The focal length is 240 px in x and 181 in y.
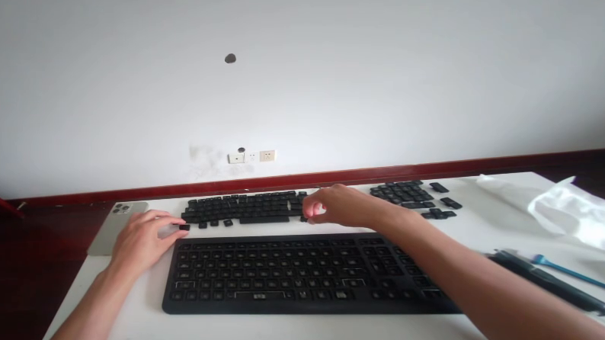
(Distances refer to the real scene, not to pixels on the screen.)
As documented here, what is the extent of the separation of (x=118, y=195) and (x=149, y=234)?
151.3 cm

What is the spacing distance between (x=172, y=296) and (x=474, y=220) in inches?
20.48

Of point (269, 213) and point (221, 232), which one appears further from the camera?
point (269, 213)

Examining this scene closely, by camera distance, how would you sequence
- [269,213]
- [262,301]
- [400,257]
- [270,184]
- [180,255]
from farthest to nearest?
[270,184]
[269,213]
[400,257]
[180,255]
[262,301]

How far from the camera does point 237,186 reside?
1.55 meters

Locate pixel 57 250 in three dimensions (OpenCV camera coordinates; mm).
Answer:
(-1719, 746, 1188)

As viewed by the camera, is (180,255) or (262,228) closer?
(180,255)

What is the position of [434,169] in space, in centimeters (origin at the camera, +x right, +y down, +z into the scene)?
(76.3, 1.5, 179.2)

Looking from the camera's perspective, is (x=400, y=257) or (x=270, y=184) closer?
(x=400, y=257)

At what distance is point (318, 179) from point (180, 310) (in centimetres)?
139.4

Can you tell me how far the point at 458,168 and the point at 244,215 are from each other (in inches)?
70.27

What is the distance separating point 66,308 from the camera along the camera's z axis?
9.16 inches

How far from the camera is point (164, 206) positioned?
1.445 feet

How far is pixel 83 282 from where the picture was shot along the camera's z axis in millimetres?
269

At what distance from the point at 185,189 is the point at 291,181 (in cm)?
71.0

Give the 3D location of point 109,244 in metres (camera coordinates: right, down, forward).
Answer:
(-0.343, 0.178, 0.334)

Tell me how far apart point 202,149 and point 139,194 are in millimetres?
737

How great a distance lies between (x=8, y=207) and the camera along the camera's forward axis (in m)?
1.03

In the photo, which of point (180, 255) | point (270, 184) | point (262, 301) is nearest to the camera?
point (262, 301)

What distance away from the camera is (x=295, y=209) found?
1.560ft

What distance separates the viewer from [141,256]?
0.921ft

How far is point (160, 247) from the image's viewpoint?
12.63 inches

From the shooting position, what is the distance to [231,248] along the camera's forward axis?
361 mm
